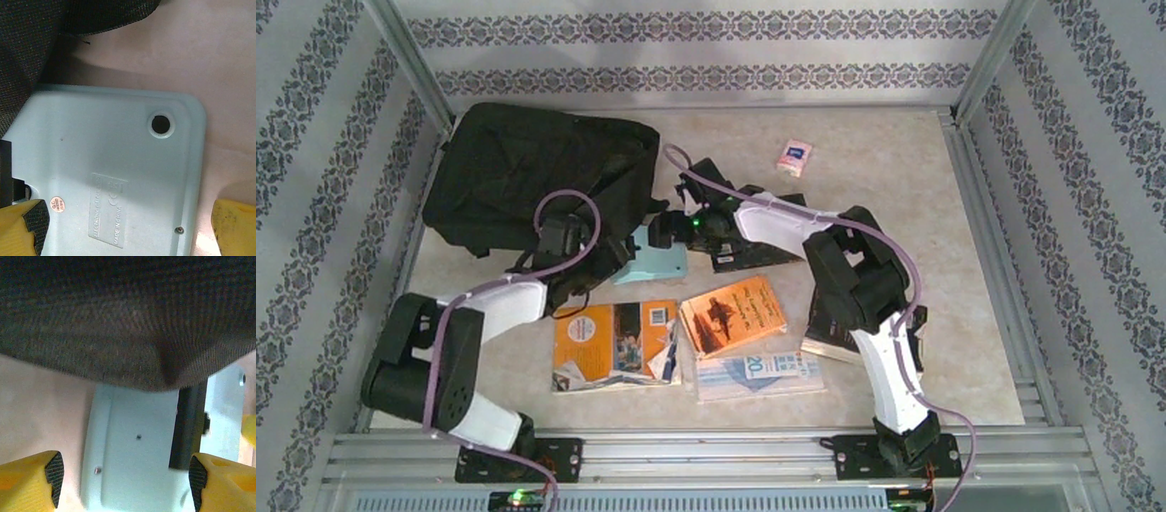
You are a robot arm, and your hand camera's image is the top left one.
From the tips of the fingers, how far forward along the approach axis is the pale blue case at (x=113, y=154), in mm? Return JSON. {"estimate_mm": 14}
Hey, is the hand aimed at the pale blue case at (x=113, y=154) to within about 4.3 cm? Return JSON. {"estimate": true}
